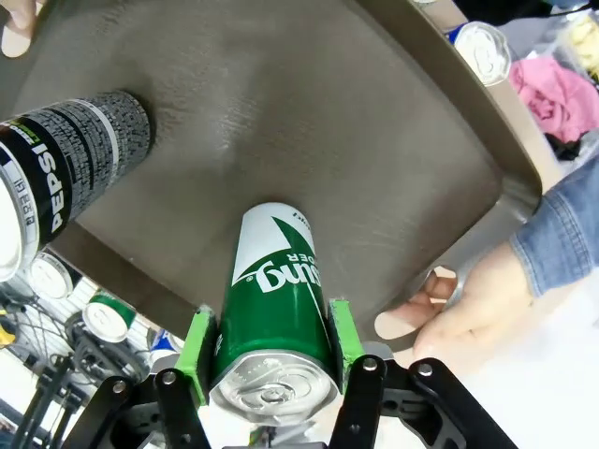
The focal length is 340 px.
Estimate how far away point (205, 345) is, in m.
0.12
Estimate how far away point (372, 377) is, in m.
0.10
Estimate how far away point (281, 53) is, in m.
0.18
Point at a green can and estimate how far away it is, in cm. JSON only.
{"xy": [273, 364], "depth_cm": 11.0}
